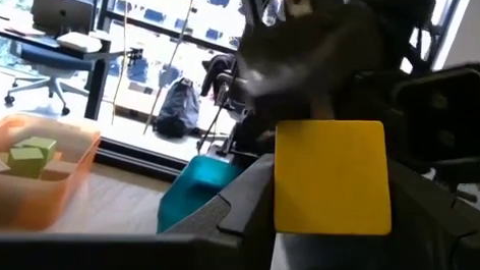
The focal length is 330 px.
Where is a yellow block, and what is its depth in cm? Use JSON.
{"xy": [332, 191], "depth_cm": 8.4}
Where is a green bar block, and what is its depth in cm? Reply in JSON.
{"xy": [26, 161], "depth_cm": 40.0}
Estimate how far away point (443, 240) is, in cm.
6.0
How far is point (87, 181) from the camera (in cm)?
49.6
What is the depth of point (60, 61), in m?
2.366
